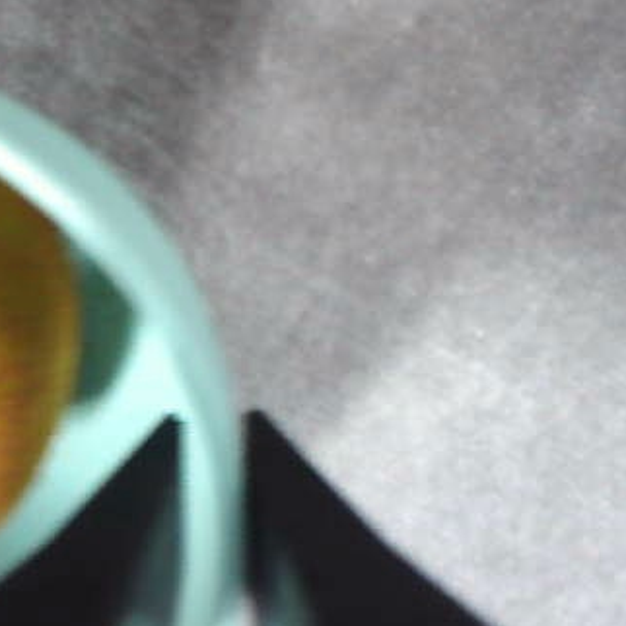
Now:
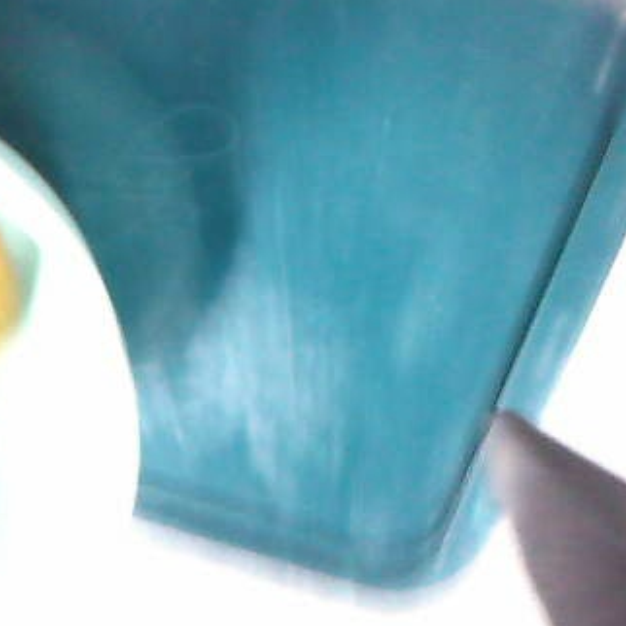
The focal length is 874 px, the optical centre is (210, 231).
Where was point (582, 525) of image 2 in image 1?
on the gripper
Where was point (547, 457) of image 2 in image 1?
on the gripper
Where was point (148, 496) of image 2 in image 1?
out of view
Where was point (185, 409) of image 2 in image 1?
out of view
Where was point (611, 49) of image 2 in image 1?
out of view
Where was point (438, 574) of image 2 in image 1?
out of view
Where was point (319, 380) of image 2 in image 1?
out of view
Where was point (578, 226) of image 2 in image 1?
out of view
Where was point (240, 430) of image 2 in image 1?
out of view
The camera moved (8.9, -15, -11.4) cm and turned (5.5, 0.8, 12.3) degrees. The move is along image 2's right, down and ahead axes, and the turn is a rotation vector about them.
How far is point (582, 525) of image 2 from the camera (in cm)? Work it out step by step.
Same point in image 1: it moves with the camera, so can't triangulate
Depth by eye: about 9.6 cm
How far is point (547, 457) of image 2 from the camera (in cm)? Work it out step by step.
Same point in image 1: it moves with the camera, so can't triangulate
Depth by eye: about 10.6 cm
